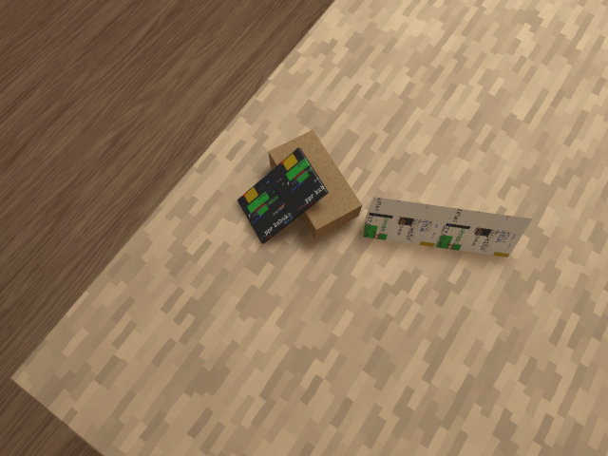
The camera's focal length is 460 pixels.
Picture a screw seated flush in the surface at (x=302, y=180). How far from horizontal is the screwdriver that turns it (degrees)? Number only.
57
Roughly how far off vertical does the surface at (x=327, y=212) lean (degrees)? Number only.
90
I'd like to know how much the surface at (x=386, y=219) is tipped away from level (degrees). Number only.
67
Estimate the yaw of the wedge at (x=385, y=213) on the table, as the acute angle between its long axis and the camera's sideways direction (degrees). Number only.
8
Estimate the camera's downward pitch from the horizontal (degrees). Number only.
70
